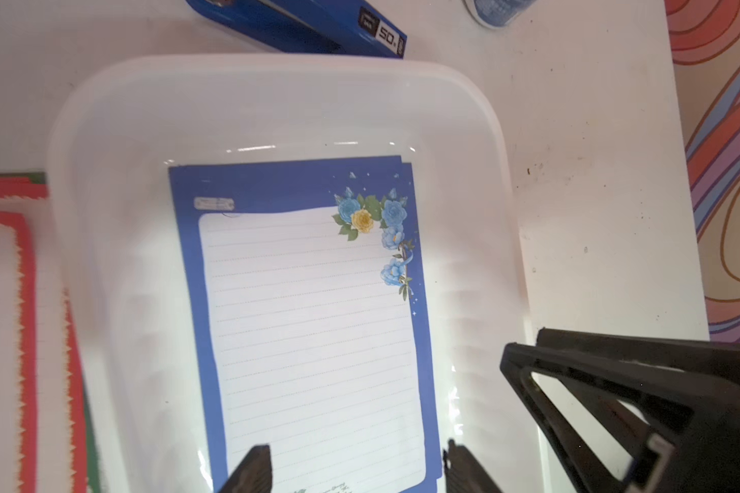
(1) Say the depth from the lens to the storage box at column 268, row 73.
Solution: 173 mm
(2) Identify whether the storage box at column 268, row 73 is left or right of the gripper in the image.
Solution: left
